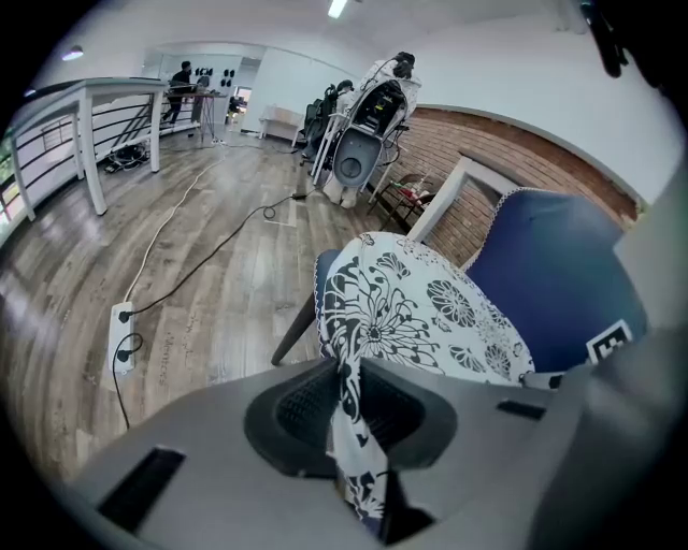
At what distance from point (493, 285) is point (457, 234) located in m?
1.14

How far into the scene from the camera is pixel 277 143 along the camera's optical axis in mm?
2674

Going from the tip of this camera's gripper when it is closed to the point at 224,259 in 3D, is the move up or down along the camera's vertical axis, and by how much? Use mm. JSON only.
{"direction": "up", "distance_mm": 125}

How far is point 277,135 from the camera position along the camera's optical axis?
293.1 centimetres

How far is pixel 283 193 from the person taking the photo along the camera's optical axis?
1.20m

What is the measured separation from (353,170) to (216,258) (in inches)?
44.25

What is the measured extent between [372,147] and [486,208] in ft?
3.23

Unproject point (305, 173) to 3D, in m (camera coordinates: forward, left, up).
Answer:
(1.800, 0.477, 1.274)

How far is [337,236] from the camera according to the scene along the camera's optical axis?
107.4cm

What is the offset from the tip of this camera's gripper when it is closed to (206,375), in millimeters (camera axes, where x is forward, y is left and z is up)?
(229, 399, -231)

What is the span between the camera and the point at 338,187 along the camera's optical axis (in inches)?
54.62

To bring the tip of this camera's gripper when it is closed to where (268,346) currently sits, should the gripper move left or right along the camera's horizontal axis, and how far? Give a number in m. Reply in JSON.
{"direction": "left", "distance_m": 0.256}

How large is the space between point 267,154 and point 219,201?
1683mm

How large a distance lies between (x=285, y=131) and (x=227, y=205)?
3525 mm

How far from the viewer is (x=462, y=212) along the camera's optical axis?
113.9cm

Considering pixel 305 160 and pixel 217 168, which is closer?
pixel 217 168

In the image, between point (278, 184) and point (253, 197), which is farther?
point (278, 184)

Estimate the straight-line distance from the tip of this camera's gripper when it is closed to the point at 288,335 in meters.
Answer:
0.25

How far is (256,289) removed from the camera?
1.944 feet

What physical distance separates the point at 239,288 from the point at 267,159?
79.43 inches

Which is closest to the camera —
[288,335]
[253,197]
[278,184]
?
[288,335]

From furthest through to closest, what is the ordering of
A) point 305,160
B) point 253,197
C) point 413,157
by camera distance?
point 305,160
point 413,157
point 253,197

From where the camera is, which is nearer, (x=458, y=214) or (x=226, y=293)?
(x=226, y=293)

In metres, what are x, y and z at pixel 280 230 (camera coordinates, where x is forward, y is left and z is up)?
(0.882, 0.369, 0.262)

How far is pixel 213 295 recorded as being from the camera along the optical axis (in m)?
0.49

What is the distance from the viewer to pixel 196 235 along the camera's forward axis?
2.006 ft

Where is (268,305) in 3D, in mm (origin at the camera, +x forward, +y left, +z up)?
(574, 285, -112)
